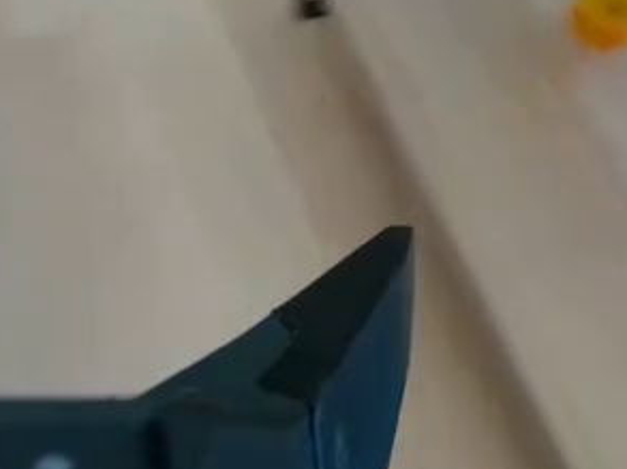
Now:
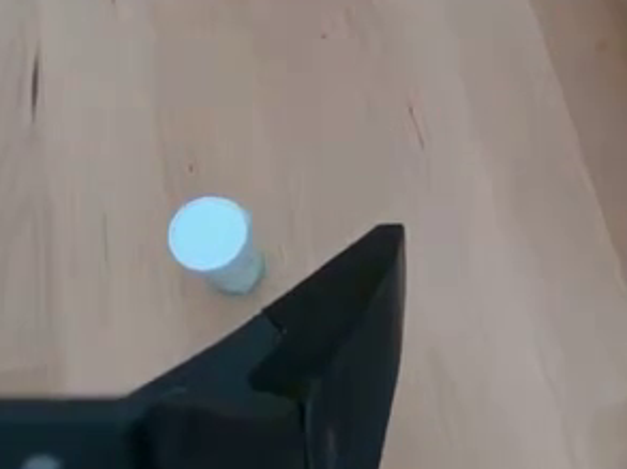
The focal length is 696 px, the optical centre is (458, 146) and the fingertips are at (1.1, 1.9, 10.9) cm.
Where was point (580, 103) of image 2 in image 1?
[301, 162]
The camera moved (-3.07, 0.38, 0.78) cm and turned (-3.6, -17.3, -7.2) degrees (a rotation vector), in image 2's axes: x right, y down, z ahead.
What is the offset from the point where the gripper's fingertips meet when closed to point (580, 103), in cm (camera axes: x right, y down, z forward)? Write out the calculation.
Match in image 1: (301, 162)
Lens distortion: small
Without the rotation = (301, 162) rotated by (3.6, 17.3, 7.2) degrees = (515, 112)
Shift in x = 515 - 580 = -65 px
Pixels from centre = 515 - 458 = 57 px
Depth = (focal length * move right - pixels from centre * move ahead) / shift = (696 * (-3.07) - 57 * 0.78) / (-65) = (-2136.72 - 44.46) / (-65) = -2181.18 / (-65) = 33.6 cm
Right of the camera = (x - centre x) * depth / focal length = (580 - 458) * 33.6 / 696 = 5.9 cm
Down from the camera = (y - centre y) * depth / focal length = (103 - 146) * 33.6 / 696 = -2.1 cm
From the fingertips = (right, down, depth) - fingertips = (5.9, -2.1, 33.6) - (1.1, 1.9, 10.9) = (4.8, -4.0, 22.7) cm
Would closing now pinch that exact spot? no
